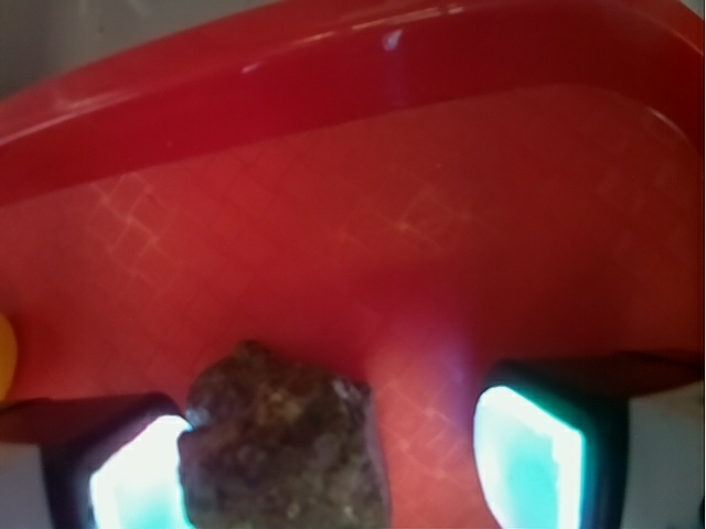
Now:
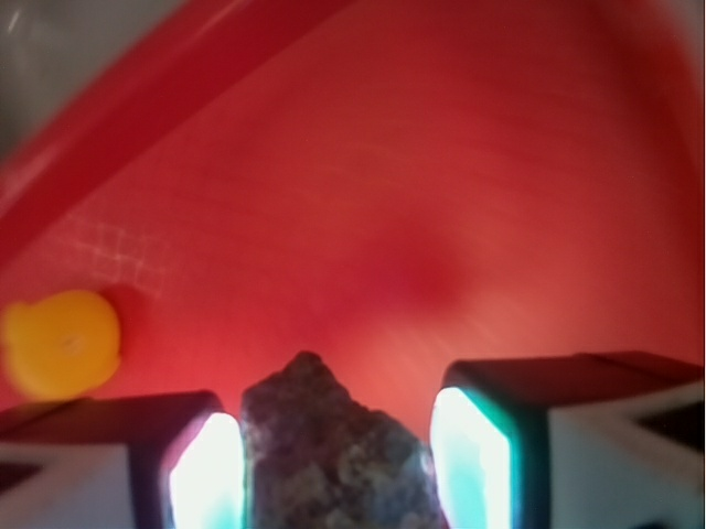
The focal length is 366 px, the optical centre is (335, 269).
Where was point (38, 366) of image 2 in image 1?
out of view
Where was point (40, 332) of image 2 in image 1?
out of view
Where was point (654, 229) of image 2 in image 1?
out of view
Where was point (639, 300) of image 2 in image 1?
out of view
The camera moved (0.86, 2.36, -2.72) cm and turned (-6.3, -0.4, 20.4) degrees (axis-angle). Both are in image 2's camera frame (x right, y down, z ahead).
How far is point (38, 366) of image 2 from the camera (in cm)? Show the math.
In image 1: out of view, so can't triangulate
Depth by eye ≈ 9.4 cm
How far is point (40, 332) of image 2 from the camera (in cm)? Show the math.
In image 1: out of view, so can't triangulate
Depth by eye ≈ 9.4 cm
